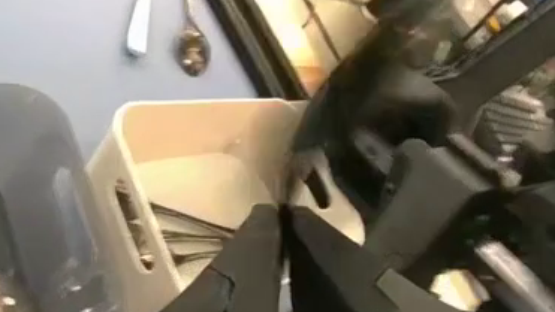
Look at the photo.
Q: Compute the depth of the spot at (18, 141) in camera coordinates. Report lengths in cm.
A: Roughly 26.4 centimetres.
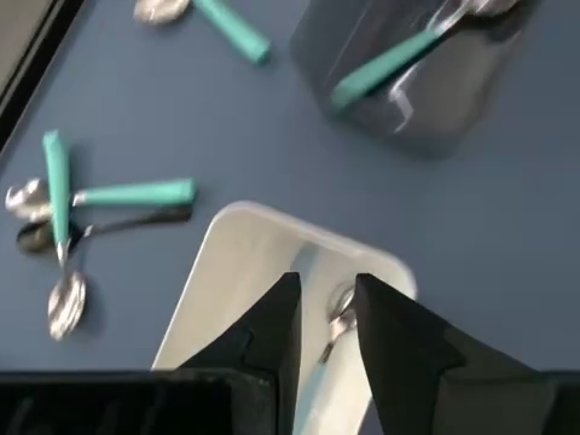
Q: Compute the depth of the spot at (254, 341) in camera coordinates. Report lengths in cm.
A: Roughly 6.6 centimetres.
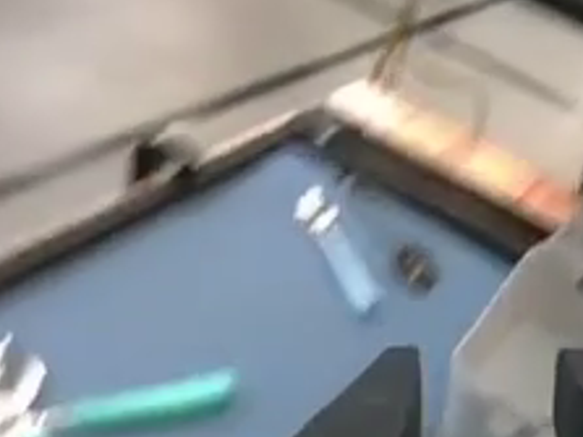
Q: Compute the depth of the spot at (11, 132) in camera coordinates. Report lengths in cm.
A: Roughly 235.1 centimetres.
